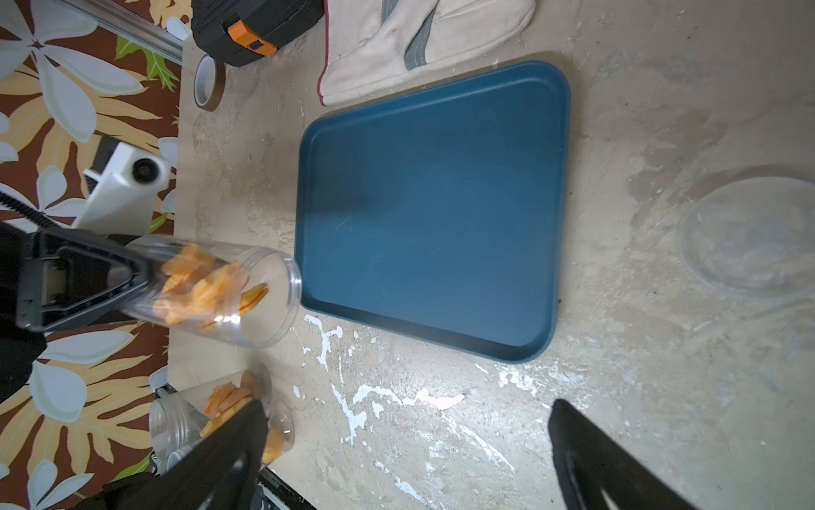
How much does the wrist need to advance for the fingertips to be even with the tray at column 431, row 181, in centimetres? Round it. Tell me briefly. 21 cm more.
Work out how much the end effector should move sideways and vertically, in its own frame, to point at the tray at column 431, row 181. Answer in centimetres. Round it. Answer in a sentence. You'd move 2 cm right and 2 cm up.
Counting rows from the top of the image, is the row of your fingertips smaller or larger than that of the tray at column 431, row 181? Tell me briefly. The row number is larger for the fingertips.
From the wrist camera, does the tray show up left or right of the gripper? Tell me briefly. Going by the photo, right.
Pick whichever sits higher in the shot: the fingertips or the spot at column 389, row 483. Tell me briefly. In the shot, the fingertips appear higher than the spot at column 389, row 483.
